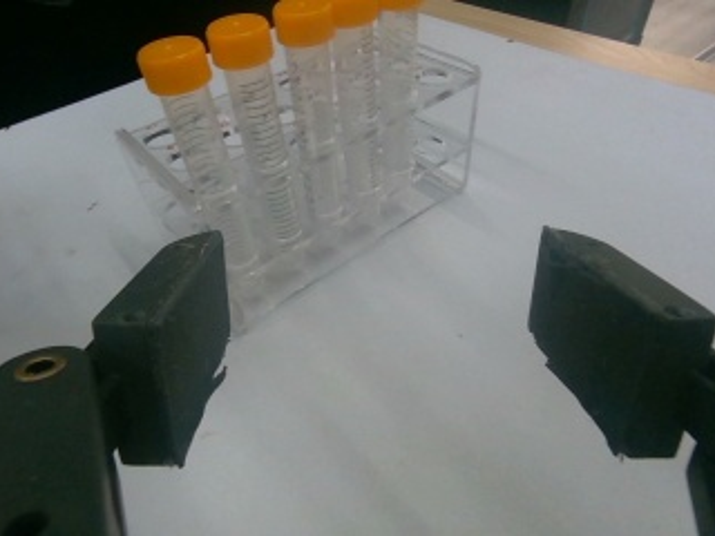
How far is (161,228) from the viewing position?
0.902 feet

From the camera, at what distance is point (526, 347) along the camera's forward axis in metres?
0.208

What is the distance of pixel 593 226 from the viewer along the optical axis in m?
0.258

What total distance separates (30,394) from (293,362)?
0.150 meters

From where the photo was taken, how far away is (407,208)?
27.3 centimetres

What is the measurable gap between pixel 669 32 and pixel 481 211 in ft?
7.708

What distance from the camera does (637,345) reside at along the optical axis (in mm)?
71

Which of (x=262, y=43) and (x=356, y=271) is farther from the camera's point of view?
(x=356, y=271)

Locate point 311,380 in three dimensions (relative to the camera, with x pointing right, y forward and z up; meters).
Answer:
(-0.019, 0.202, -0.047)

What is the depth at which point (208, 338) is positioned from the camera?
0.090m

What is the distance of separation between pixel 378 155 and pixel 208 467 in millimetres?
152

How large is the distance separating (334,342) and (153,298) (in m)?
0.143

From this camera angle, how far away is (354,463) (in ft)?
0.579

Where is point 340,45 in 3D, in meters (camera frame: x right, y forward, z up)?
(-0.007, 0.185, 0.085)

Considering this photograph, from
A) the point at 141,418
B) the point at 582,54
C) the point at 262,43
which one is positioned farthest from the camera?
the point at 582,54

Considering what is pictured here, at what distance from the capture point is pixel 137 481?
0.578 ft

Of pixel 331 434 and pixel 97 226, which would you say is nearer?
pixel 331 434

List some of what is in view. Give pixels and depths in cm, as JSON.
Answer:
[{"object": "tubes", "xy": [264, 157], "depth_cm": 18.9}]
